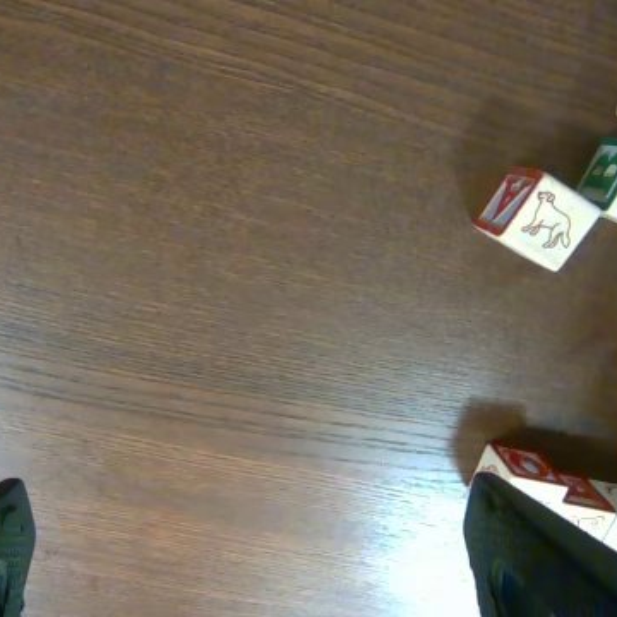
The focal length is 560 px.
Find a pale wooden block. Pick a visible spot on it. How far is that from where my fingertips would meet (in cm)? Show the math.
Where the fingertips would meet: at (249, 506), depth ≈ 9.5 cm
Pale wooden block: at (539, 220), depth ≈ 22.0 cm
Ahead = object depth - fingertip depth = 22.0 - 9.5 = 12.5 cm
Right of the fingertips ≈ 11.4 cm
Down from the fingertips ≈ -6.9 cm
Total distance = √(ahead² + right² + down²) = √(12.5² + 11.4² + (-6.9)²) = 18.3 cm
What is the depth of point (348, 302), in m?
0.261
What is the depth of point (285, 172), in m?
0.241
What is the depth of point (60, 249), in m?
0.249
